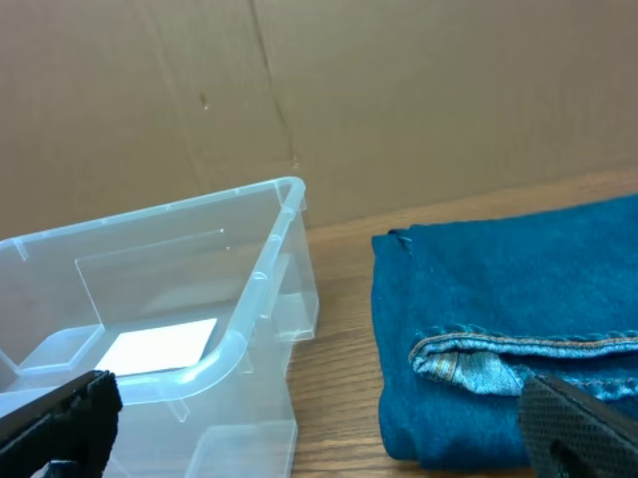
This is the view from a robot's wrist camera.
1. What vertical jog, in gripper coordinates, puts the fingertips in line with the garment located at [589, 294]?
down 8.9 cm
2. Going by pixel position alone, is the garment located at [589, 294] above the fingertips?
yes
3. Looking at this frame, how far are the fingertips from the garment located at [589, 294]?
about 27.9 cm
